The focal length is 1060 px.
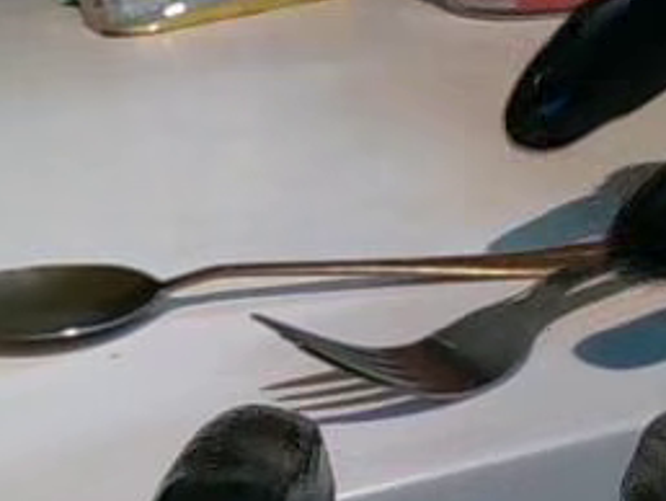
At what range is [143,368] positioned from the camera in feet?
0.81

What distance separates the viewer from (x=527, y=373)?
223 millimetres

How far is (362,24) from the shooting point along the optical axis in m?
0.53

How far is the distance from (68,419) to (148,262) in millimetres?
80

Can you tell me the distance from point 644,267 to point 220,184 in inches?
7.38

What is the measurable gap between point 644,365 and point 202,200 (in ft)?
0.56

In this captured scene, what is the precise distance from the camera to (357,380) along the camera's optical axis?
9.05 inches

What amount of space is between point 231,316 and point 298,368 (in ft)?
0.11

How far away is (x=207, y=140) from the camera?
403mm

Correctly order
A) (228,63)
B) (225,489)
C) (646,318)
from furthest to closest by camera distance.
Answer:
1. (228,63)
2. (646,318)
3. (225,489)

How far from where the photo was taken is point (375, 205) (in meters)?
0.32

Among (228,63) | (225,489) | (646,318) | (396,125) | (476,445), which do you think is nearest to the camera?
(225,489)

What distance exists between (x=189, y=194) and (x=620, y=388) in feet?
0.59

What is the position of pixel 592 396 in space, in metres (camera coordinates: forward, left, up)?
(0.212, -0.053, -0.030)

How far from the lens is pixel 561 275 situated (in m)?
0.26

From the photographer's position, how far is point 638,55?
0.774ft

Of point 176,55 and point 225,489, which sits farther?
point 176,55

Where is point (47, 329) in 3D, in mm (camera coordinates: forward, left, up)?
(263, 70, -20)

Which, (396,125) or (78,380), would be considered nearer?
(78,380)

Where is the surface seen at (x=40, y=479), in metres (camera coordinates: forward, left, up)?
(0.214, 0.060, -0.047)

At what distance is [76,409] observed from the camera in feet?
0.78

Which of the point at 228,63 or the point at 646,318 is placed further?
the point at 228,63

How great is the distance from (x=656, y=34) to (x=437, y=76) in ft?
0.68
